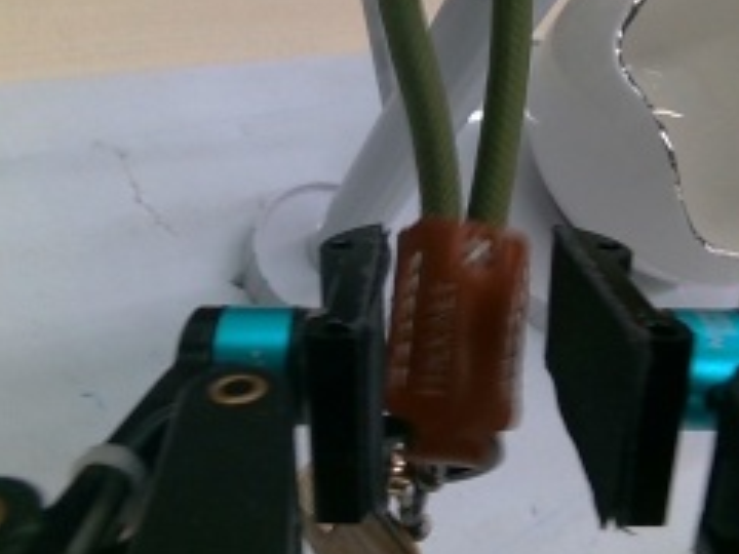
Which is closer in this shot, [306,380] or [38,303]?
[306,380]

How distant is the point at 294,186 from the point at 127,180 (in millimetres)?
57

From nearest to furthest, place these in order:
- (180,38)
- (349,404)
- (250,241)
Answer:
(349,404)
(250,241)
(180,38)

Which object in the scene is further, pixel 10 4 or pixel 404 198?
pixel 10 4

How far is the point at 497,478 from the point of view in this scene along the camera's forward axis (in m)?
0.232

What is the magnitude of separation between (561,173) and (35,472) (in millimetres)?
197

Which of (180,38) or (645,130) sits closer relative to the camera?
(645,130)

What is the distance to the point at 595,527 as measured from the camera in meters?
0.237

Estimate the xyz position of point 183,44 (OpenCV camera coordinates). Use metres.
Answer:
(-0.081, -0.101, 0.291)

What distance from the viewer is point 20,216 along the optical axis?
215 millimetres

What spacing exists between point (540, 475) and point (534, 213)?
0.104m

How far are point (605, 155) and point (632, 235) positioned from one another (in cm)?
3.3

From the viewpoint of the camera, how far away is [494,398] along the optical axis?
0.309 feet

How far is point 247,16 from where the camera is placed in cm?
31.1

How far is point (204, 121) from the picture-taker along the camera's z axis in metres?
0.255

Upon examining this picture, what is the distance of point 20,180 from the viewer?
0.221 metres

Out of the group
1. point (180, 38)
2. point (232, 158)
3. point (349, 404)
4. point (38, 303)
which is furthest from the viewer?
point (180, 38)

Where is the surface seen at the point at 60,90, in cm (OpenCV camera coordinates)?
(-10.9, -6.6, 24.0)

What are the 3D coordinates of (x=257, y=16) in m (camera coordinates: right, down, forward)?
(-0.053, -0.123, 0.313)

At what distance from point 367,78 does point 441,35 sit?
0.169 metres

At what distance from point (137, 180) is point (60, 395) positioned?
7.8 cm

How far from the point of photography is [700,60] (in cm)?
28.9

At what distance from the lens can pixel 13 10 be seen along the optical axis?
270 millimetres
